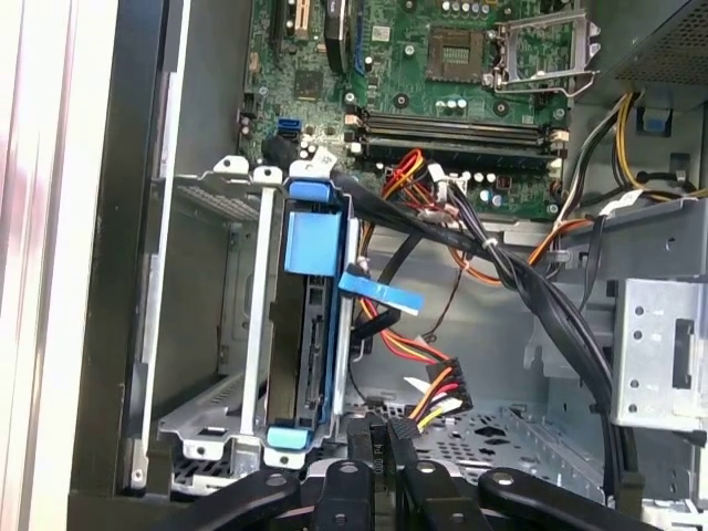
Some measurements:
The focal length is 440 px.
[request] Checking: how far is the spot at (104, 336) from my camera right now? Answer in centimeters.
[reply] 17.2 centimeters
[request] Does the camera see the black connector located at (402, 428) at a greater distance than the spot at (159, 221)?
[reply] no
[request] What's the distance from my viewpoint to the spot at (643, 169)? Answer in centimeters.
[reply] 33.0 centimeters
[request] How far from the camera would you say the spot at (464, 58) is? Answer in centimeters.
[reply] 32.7 centimeters
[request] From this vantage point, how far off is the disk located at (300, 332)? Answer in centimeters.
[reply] 19.1 centimeters
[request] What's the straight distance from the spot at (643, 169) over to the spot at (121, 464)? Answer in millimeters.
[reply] 383 millimeters
